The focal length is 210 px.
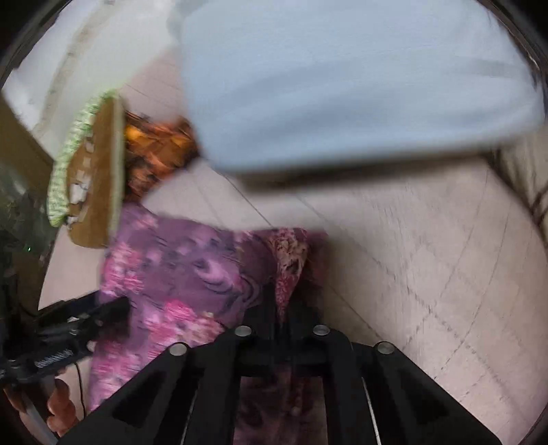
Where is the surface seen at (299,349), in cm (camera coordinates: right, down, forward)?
(0.8, 4.6, 7.4)

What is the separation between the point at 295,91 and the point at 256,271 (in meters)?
0.11

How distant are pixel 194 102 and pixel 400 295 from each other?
0.19m

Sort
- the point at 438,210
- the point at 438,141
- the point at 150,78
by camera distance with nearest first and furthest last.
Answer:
1. the point at 438,141
2. the point at 438,210
3. the point at 150,78

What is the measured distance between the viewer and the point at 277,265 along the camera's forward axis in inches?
4.81

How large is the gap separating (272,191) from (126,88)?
380 mm

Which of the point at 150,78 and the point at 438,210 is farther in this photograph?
the point at 150,78

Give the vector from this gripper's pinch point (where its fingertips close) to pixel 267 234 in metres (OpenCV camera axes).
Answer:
(-0.008, -0.035, 0.003)

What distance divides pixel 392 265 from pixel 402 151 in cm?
7.6

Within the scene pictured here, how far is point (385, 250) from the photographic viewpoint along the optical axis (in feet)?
0.45

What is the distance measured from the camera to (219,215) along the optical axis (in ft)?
0.70

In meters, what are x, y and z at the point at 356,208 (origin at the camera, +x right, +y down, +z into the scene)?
(0.063, -0.019, 0.161)

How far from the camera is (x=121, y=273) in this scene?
15.1cm

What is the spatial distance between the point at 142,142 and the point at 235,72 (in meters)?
0.24

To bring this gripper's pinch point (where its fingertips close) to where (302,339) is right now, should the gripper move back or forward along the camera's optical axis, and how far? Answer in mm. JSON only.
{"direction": "back", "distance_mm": 53}

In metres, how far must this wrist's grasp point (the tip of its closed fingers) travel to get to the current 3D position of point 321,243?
0.05

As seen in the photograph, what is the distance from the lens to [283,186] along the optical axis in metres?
0.20

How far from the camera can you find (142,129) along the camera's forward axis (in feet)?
0.83

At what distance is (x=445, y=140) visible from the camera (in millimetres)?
95

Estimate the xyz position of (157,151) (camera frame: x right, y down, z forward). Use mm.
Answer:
(-185, -124, 265)

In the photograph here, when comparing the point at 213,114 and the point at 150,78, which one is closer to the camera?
the point at 213,114

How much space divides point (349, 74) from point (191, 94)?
10.7 cm

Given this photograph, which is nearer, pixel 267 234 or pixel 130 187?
pixel 267 234

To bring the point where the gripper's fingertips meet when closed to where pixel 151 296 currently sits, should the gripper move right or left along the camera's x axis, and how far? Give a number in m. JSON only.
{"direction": "left", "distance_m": 0.098}

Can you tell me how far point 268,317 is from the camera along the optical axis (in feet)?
0.29

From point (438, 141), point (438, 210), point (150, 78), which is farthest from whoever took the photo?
point (150, 78)

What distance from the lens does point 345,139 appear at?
111 mm
